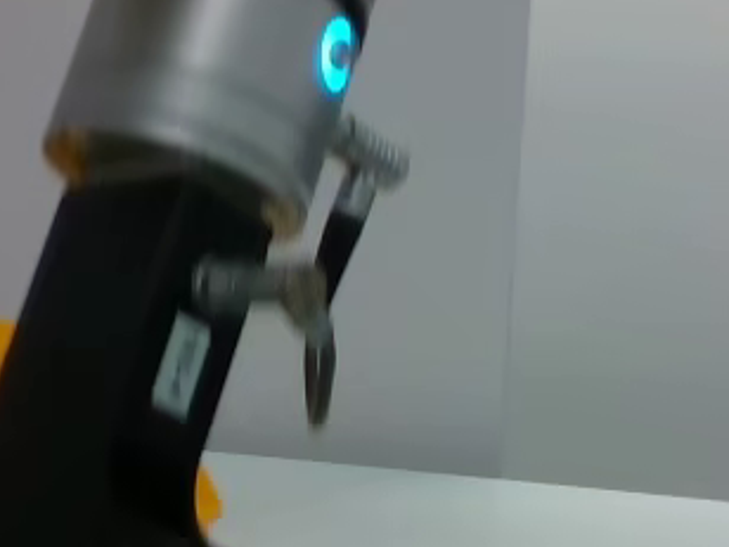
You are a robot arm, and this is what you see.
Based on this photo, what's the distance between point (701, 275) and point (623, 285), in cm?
12.9 centimeters.

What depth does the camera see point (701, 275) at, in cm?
255.2 centimeters.

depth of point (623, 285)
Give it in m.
2.582 meters.

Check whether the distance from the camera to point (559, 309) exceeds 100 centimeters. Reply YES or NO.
YES.

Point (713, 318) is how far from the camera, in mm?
2553 millimeters.

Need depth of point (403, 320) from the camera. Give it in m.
0.854 meters.

